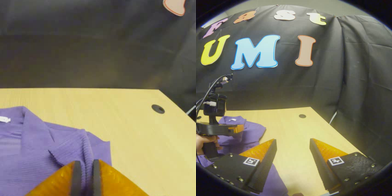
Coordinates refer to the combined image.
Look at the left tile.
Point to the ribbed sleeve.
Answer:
[74,146]

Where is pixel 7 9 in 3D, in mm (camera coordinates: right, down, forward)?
(-233, -269, 266)

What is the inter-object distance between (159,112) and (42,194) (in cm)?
50.8

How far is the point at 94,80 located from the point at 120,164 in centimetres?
36.4

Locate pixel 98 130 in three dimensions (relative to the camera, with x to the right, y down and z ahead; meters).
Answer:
(0.002, 0.093, 0.360)

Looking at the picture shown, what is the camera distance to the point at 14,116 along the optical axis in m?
0.309

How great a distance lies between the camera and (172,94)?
2.356 ft

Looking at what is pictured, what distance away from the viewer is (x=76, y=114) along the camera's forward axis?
397 mm

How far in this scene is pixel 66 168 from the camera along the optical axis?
0.393ft

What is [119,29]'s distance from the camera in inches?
17.48

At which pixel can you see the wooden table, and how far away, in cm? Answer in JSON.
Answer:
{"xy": [162, 149], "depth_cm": 34.4}

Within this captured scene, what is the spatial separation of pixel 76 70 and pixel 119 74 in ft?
0.580

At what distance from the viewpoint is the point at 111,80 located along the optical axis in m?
0.576

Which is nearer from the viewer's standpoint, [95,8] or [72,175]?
[72,175]

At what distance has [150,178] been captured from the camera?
25.6 centimetres

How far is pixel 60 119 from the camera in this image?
0.368 m

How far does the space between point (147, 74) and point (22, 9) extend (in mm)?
549

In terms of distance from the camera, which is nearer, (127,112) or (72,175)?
(72,175)

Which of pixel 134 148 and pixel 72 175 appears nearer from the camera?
pixel 72 175
